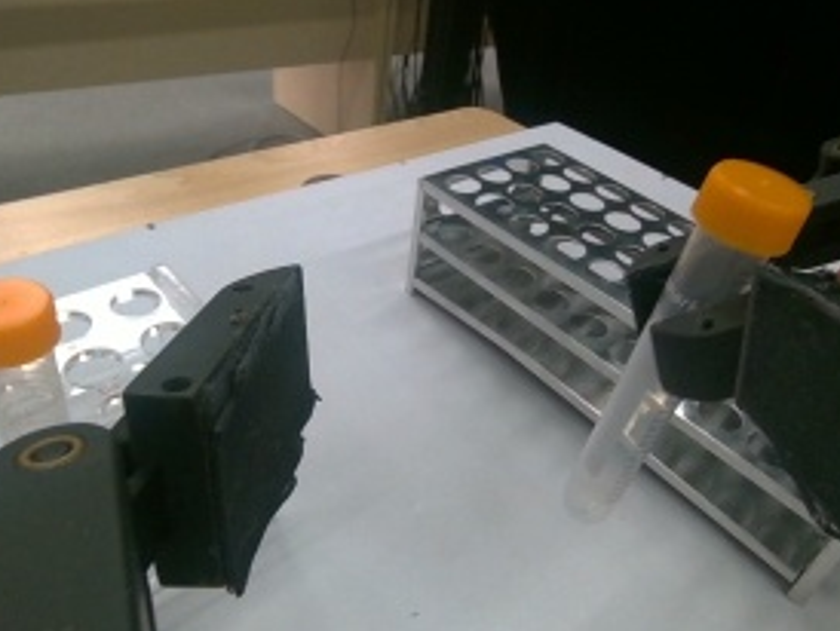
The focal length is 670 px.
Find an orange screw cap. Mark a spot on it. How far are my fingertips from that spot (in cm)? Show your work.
Where the fingertips would meet: at (517, 338), depth ≈ 11.2 cm
Orange screw cap: at (752, 203), depth ≈ 12.8 cm
Ahead = object depth − fingertip depth = 12.8 − 11.2 = 1.6 cm
Right of the fingertips ≈ 4.7 cm
Down from the fingertips ≈ -2.5 cm
Total distance = √(ahead² + right² + down²) = √(1.6² + 4.7² + (-2.5)²) = 5.6 cm
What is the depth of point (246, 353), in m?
0.084
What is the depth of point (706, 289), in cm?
14.2
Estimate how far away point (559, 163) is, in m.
0.383
